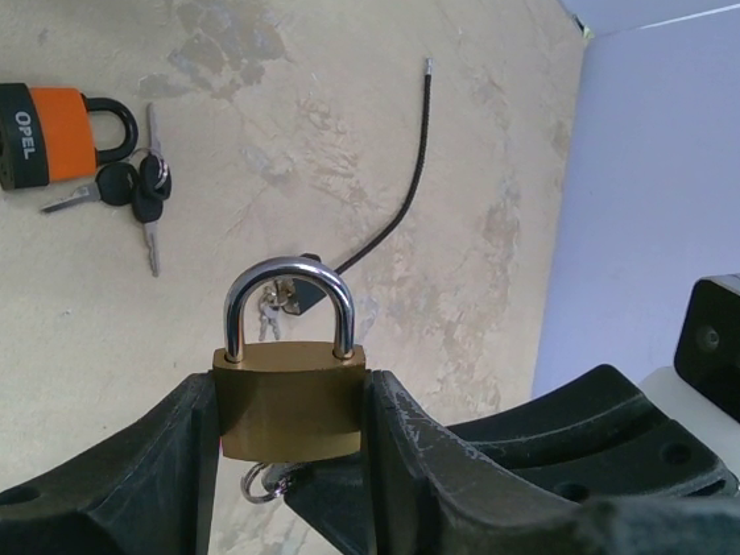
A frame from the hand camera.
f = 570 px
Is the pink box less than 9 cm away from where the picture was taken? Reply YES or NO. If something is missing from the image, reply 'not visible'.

not visible

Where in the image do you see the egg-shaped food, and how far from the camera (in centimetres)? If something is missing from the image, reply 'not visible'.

not visible

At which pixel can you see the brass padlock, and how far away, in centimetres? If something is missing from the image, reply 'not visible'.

x=289, y=409, 13.5 cm

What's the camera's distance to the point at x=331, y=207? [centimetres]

42.6 cm

